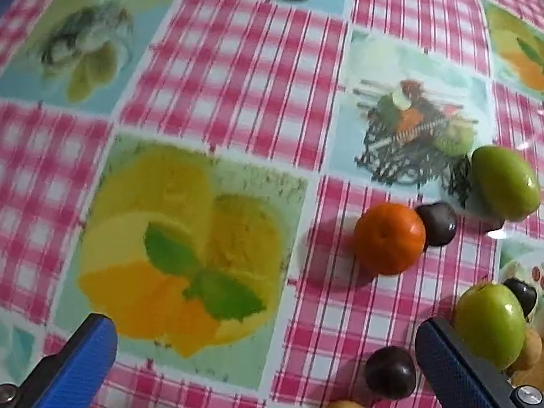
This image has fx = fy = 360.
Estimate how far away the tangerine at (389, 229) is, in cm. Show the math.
Actual size ≈ 3.5 cm
Endpoints: (389, 202), (389, 275)
Size in pixels = 275 - 202 = 73 px
Depth = focal length · actual size / size in pixels = 360 · 3.5 / 73 = 17.3 cm
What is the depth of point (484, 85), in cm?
23.2
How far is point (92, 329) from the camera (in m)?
0.096
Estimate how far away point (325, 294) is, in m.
0.182
